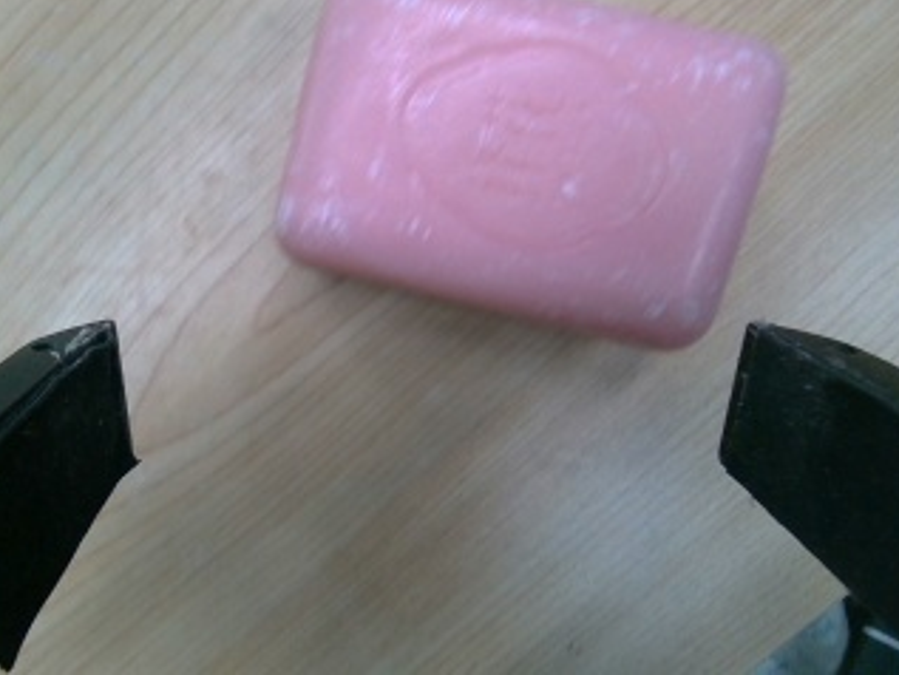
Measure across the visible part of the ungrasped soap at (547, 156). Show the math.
Physical size: about 7.3 cm
Endpoints: (300, 98), (747, 204)
Size in pixels = sqrt((747 - 300)^2 + (204 - 98)^2) = 459 px
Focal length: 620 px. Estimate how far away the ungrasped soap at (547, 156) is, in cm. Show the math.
Distance = focal length * physical size / size in pixels = 620 * 7.3 / 459 = 9.9 cm
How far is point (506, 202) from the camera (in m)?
0.098
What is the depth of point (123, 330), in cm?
13.3
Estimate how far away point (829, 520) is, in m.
0.072
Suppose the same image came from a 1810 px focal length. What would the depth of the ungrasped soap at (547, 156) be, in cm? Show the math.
Distance = focal length * physical size / size in pixels = 1810 * 7.3 / 459 = 28.8 cm
